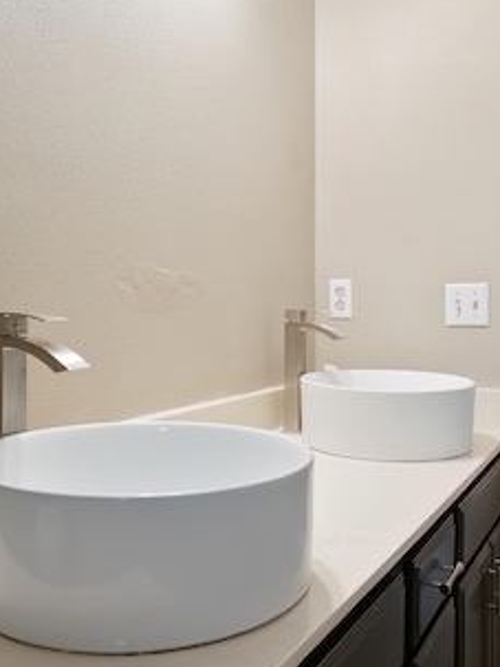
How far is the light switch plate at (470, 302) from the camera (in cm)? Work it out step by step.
Opposite edges: (444, 304), (489, 304)
True span: about 11.4 cm
Span in pixels = 489 - 444 = 45 px
Focal length: about 660 px
Distance = focal length * true span / span in pixels = 660 * 11.4 / 45 = 167.2 cm
